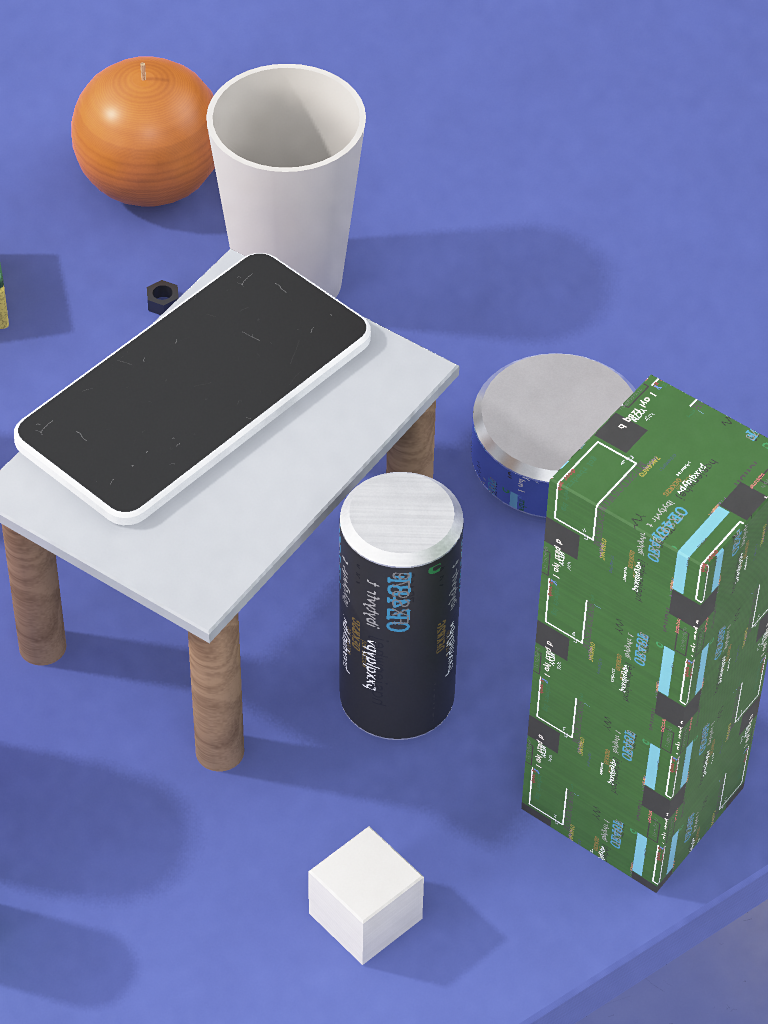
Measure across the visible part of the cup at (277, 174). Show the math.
Actual size ≈ 7.1 cm
Endpoints: (215, 166), (355, 186)
Size in the image = √((355 - 215)² + (186 - 166)²) = 141 px
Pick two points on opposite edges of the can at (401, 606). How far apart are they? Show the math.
Actual size ≈ 5.2 cm
Endpoints: (340, 606), (458, 606)
Size in the image = 458 - 340 = 118 px
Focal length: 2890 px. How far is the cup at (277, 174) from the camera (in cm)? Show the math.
Distance = focal length · actual size / size in the image = 2890 · 7.1 / 141 = 145.5 cm
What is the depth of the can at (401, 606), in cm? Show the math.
Distance = focal length · actual size / size in the image = 2890 · 5.2 / 118 = 127.4 cm
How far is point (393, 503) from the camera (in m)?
1.239
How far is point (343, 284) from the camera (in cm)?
151.0
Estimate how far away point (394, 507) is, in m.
1.237
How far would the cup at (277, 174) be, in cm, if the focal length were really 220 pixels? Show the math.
Distance = focal length · actual size / size in the image = 220 · 7.1 / 141 = 11.1 cm
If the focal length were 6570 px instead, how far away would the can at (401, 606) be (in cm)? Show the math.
Distance = focal length · actual size / size in the image = 6570 · 5.2 / 118 = 289.5 cm
